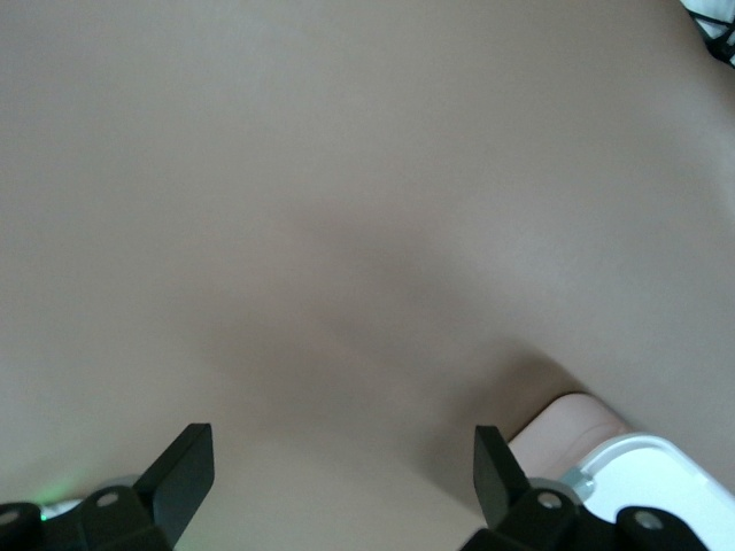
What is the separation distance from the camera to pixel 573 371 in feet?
2.050

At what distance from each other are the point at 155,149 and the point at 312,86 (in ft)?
0.614

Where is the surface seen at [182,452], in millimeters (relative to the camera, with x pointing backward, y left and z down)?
(-128, 55, 50)

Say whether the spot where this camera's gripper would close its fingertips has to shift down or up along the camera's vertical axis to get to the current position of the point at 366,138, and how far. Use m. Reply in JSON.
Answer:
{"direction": "up", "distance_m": 0.224}

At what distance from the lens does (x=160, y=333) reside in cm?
55.3

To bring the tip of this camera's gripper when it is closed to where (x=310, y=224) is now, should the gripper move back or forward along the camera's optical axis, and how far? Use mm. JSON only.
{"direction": "forward", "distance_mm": 365}

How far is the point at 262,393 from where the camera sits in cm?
59.1

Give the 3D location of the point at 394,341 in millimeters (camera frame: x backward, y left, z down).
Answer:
(-586, -31, 80)

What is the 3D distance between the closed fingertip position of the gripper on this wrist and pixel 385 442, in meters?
0.498

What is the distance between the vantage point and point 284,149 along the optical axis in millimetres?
501

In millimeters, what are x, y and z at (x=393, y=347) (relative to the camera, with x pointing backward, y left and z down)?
(-588, -29, 88)

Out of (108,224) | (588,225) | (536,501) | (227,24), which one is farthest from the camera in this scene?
(588,225)

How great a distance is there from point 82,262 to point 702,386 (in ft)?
2.819

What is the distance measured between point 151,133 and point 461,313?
424mm

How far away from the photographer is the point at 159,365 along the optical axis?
56.7cm

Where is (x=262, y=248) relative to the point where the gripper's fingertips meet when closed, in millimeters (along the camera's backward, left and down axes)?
(-369, 120, -100)

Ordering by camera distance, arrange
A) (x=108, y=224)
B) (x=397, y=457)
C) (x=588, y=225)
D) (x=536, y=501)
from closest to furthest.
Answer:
(x=536, y=501), (x=108, y=224), (x=588, y=225), (x=397, y=457)

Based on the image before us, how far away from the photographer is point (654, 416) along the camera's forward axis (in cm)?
66.1

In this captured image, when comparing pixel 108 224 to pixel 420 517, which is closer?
pixel 108 224

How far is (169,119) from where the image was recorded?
481mm

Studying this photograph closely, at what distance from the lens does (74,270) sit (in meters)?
0.520

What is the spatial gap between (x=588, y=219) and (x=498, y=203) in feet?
0.396

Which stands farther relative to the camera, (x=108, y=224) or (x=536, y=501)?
(x=108, y=224)

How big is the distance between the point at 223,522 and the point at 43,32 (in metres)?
0.651

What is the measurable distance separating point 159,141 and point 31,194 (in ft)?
0.511

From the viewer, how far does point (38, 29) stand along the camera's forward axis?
0.445m
